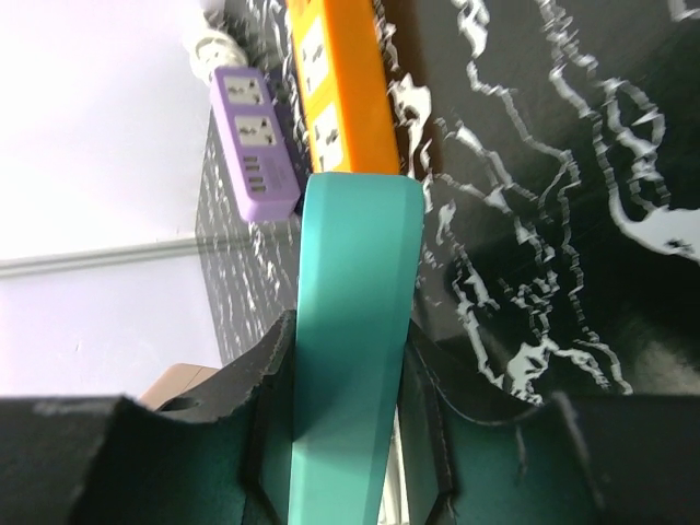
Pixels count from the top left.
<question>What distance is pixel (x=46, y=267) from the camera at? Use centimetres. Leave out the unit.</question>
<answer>91.7</answer>
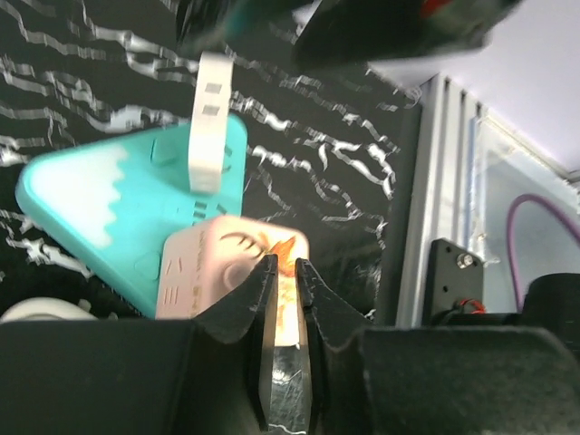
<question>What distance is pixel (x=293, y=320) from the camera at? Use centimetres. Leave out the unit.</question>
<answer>16.7</answer>
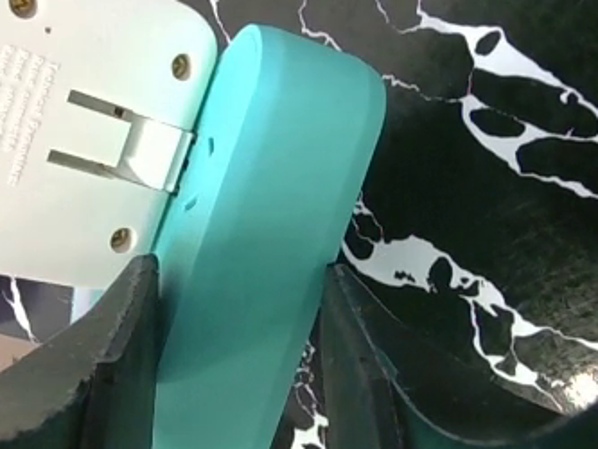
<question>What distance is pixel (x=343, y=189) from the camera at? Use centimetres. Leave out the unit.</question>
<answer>13.6</answer>
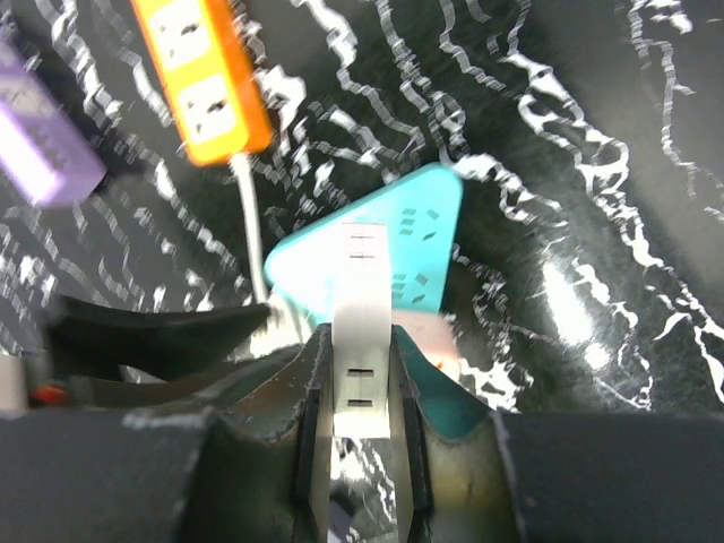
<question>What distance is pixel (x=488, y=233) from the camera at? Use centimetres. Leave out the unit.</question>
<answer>29.3</answer>
